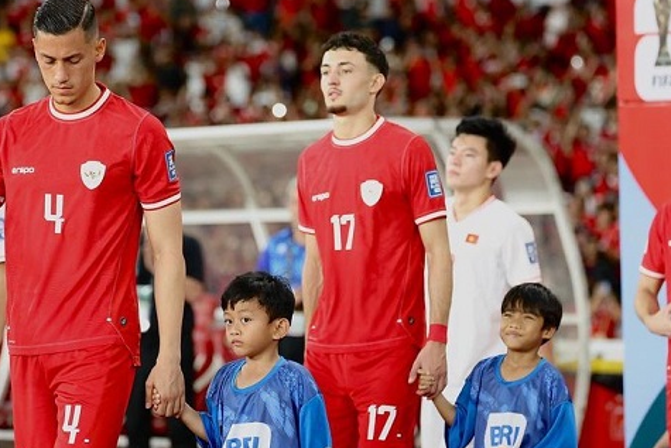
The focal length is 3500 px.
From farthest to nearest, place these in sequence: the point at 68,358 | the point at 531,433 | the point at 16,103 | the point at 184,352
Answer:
the point at 16,103 → the point at 184,352 → the point at 531,433 → the point at 68,358

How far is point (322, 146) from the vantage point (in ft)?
44.7

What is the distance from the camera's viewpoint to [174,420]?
71.9ft

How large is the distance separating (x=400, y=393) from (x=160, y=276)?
185 centimetres

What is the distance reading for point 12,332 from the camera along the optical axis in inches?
459

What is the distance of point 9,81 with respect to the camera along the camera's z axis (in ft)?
147

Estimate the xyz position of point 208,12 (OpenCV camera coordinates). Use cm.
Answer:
(-171, -284, 4699)

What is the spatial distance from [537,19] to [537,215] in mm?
19658

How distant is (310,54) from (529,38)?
10.1 feet

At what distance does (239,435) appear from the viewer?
482 inches

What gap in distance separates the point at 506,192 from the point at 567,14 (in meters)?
19.3

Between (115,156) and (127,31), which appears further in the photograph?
(127,31)

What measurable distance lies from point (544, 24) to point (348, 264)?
28216mm

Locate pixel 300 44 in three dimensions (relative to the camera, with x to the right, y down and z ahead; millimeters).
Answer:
(-435, -2211, 43129)

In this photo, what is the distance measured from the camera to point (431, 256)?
1305 centimetres

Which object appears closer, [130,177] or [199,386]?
[130,177]

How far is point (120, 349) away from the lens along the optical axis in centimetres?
1142

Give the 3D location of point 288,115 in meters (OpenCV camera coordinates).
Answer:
(-0.51, -1.20, 38.51)

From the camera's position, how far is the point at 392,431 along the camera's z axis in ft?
42.6

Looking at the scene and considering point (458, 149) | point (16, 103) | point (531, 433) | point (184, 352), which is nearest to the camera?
point (531, 433)

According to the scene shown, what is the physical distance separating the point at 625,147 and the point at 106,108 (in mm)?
5652

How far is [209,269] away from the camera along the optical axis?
2500 cm
